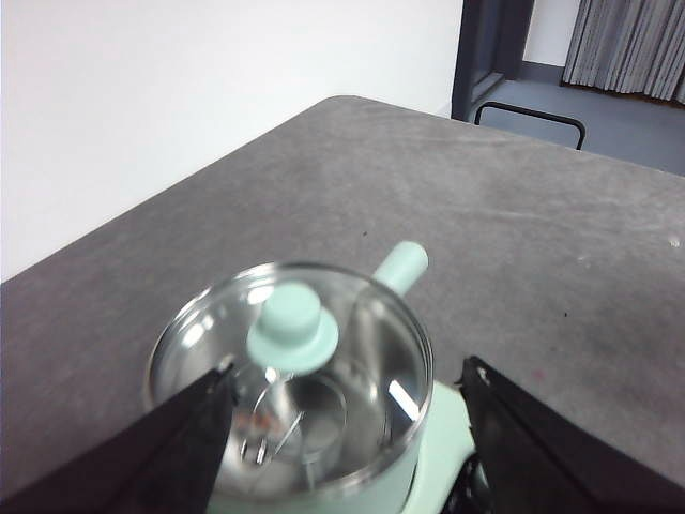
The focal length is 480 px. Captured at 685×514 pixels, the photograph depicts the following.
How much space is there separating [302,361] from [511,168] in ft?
1.900

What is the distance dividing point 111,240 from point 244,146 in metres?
0.278

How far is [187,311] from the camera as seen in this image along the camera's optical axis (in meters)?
0.299

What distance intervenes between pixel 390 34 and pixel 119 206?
0.719 metres

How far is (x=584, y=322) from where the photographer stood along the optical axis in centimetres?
49.2

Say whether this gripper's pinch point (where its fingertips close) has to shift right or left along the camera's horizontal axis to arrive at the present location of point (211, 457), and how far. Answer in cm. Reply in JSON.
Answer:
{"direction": "left", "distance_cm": 3.1}

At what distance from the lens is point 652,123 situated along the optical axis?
2792mm

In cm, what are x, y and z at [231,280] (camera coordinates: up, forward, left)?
(-1.5, 32.2, 7.9)

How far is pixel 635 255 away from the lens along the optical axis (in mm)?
575

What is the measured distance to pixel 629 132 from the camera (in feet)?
8.879

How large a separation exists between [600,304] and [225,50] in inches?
23.01

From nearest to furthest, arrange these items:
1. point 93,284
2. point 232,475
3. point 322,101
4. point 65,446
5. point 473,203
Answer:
point 232,475 < point 65,446 < point 93,284 < point 473,203 < point 322,101

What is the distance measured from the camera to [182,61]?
636 millimetres

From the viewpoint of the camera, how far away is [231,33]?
0.692 m

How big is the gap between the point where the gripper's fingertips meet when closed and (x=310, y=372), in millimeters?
136

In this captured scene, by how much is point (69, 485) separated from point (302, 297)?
0.185 meters

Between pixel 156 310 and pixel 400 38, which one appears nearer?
pixel 156 310

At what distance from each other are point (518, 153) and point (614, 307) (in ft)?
1.105

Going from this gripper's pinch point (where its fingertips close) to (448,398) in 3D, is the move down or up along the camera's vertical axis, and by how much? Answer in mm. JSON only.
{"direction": "down", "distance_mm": 74}

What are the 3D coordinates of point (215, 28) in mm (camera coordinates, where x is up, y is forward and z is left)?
(311, 664, 183)

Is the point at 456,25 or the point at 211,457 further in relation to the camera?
the point at 456,25

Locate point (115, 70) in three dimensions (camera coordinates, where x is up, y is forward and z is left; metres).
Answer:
(0.216, 0.563, 0.271)

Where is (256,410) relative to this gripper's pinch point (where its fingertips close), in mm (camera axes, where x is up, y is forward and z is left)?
(-51, 134, 51)

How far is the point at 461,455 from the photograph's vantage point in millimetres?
322

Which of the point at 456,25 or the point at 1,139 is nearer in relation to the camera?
the point at 1,139

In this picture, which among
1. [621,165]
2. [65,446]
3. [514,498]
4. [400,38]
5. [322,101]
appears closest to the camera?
[514,498]

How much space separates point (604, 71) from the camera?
3037mm
